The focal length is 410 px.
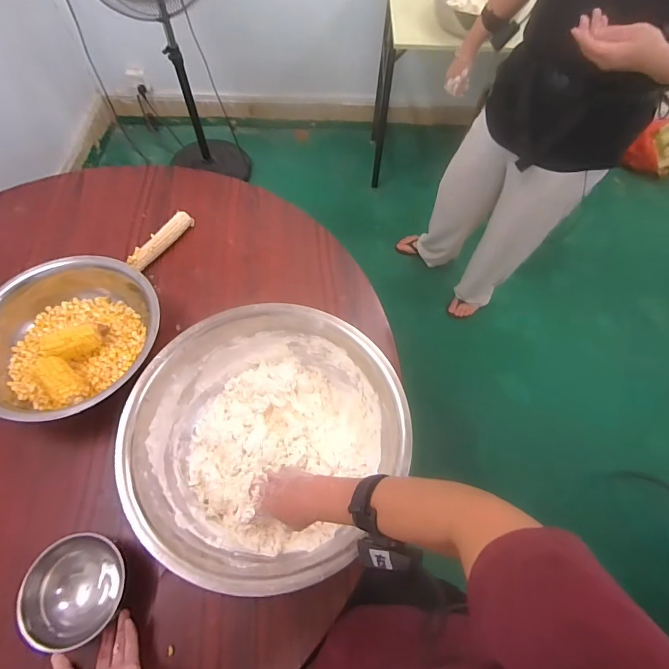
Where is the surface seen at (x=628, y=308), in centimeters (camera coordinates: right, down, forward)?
(124.9, -11.1, 174.6)

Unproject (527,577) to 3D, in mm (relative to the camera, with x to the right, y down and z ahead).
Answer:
(127, 159, 269)

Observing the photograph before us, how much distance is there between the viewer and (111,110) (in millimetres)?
2137

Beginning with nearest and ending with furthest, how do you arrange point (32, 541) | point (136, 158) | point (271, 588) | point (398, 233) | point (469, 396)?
1. point (271, 588)
2. point (32, 541)
3. point (469, 396)
4. point (398, 233)
5. point (136, 158)

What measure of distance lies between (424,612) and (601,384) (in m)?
1.403

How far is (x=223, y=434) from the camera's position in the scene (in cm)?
68.2

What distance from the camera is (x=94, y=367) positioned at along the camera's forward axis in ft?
2.518

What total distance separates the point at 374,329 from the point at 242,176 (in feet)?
5.094

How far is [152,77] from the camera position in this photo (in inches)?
81.90

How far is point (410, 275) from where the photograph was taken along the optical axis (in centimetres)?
180.6

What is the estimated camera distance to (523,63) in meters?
0.944

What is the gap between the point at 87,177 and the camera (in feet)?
3.472

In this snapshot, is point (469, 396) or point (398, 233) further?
point (398, 233)

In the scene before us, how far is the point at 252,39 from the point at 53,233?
1.639 metres

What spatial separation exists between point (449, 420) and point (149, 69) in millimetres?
2193

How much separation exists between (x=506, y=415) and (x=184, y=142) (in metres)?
2.170

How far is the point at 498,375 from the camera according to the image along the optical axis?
163.6 cm

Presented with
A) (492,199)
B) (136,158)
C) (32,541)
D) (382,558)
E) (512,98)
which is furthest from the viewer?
(136,158)

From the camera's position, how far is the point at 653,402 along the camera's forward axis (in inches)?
59.90

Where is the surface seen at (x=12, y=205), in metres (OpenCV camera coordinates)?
(-0.772, -0.309, 0.987)

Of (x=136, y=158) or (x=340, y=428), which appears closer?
(x=340, y=428)

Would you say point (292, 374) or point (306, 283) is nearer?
point (292, 374)

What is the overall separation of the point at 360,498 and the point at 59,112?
214.2cm
